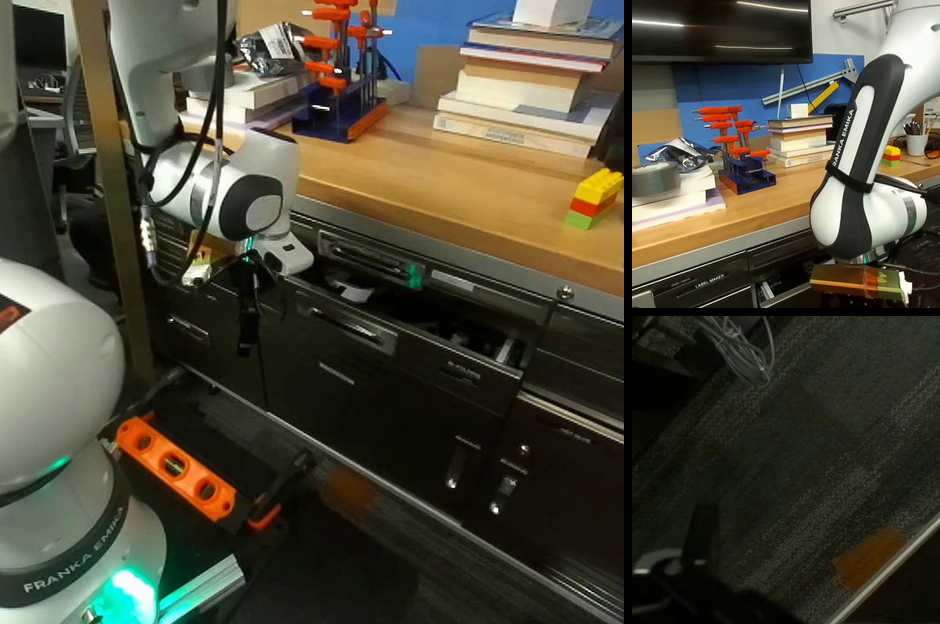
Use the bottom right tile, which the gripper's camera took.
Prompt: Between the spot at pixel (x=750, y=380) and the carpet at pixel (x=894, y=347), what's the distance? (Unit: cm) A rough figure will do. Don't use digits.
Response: thirty-nine centimetres

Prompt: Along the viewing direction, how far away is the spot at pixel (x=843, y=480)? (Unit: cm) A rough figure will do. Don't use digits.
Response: eighty-nine centimetres

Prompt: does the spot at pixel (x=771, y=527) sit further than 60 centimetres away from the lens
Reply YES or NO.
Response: YES

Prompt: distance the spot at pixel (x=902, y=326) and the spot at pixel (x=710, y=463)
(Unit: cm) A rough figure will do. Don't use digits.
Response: forty-two centimetres

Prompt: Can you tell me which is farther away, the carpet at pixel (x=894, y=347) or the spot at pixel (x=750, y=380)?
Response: the carpet at pixel (x=894, y=347)

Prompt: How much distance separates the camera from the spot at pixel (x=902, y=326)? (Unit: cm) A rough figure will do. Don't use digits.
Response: eighty-four centimetres

